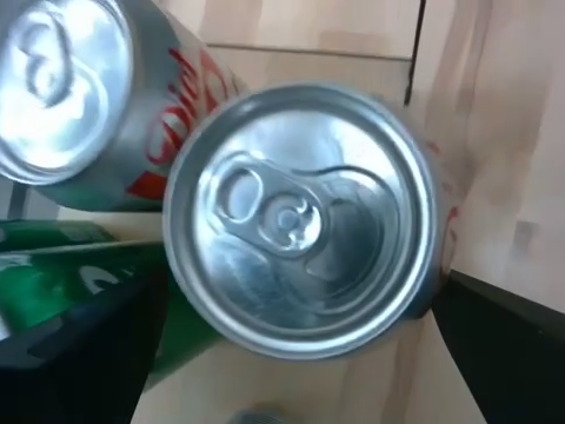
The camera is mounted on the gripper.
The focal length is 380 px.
Printing this photo line by line beginning at the top, would the silver-white can near [311, 212] start printing earlier than the green can near [31, 283]?
=> yes
If a card slides sideways across the lens and the silver-white can near [311, 212] is still visible after the green can near [31, 283] is hidden, which side did the card come from, left or right?
=> left
If y increases upward from the bottom of the image, is the y of the green can near [31, 283] minus the y of the silver-white can near [311, 212] positive or negative?
=> negative
For a person facing the camera, which one is on their left, the silver-white can near [311, 212] or the green can near [31, 283]?
=> the silver-white can
A list sorted from nearest to farthest from the camera puts the silver-white can near [311, 212] before the green can near [31, 283]. Is that order wrong or correct?
=> correct
